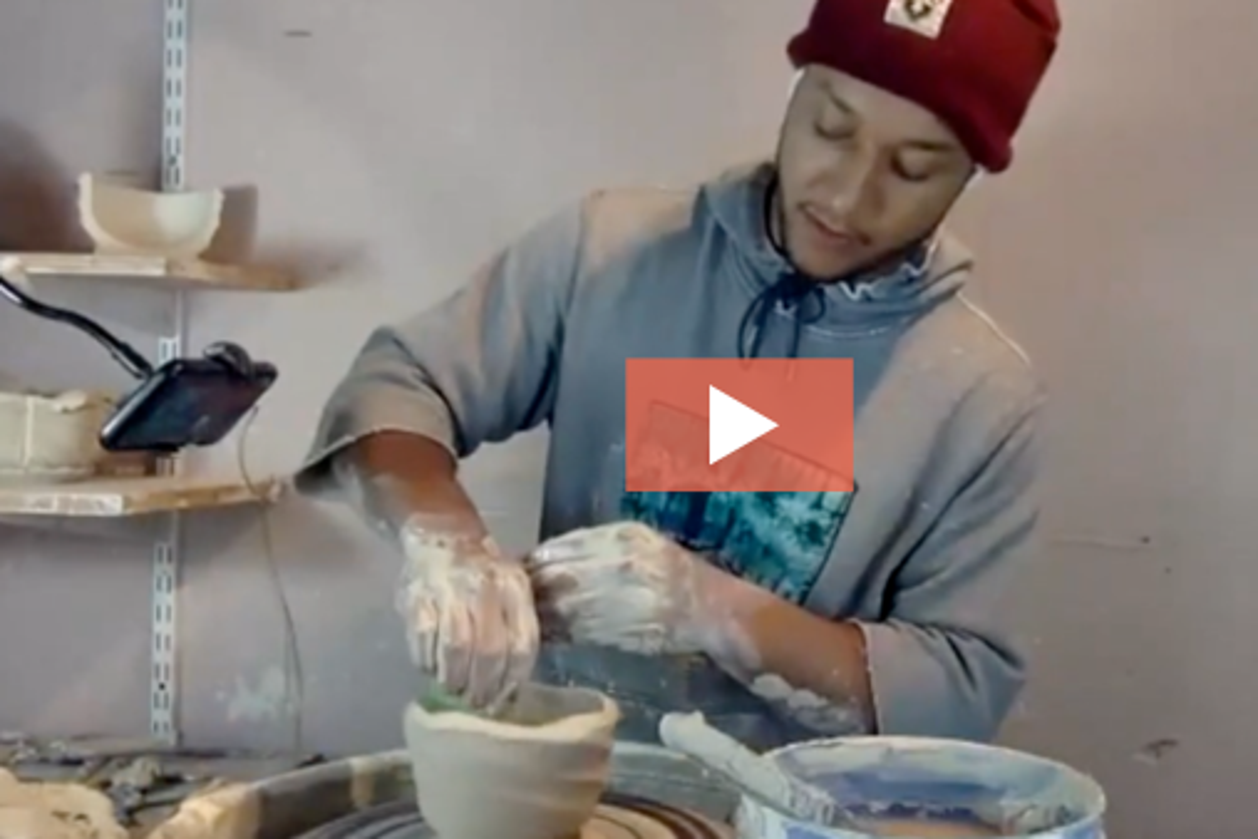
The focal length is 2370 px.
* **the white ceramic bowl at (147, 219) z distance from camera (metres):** 2.23
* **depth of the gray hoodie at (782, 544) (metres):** 1.84
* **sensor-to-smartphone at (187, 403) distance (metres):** 1.96
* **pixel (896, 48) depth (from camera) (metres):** 1.72
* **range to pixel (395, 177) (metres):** 2.29
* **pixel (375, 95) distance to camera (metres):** 2.29
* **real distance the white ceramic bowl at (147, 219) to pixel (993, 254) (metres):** 0.79
